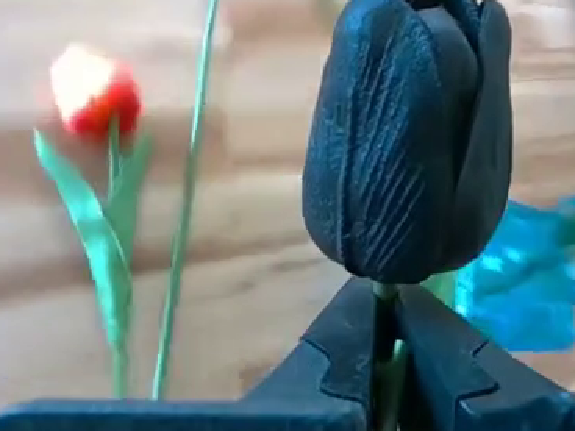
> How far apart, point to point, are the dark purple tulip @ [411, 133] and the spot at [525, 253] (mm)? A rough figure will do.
160
